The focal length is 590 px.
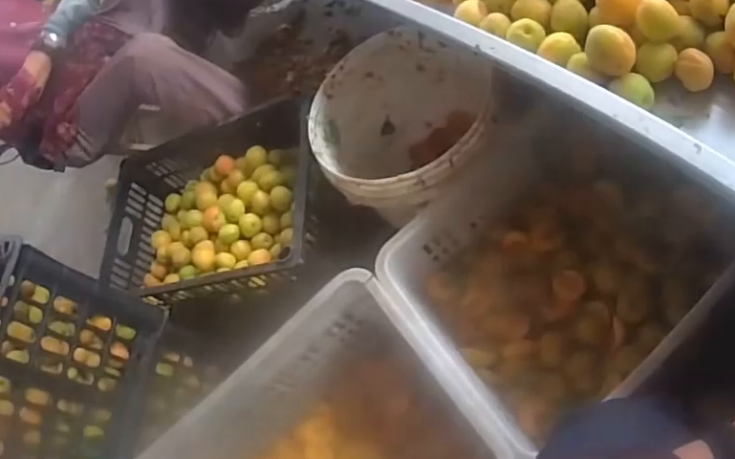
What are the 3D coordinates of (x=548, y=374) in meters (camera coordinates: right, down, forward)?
(0.231, 0.184, 0.708)

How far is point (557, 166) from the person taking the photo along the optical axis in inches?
33.04

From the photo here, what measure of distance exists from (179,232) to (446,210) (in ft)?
1.961

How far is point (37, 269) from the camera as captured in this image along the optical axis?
0.687m

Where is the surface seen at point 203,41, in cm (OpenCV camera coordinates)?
(-50.3, -58.2, 170.7)

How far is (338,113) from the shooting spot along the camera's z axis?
0.905 m

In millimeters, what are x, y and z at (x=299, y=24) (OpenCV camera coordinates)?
(-174, -542, 1490)

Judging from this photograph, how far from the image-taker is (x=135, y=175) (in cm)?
115.1

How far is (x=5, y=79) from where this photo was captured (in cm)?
99.8

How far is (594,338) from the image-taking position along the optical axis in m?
0.699

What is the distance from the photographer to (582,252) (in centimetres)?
77.1

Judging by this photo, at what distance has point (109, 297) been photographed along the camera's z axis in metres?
0.806

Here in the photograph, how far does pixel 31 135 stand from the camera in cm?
107.9
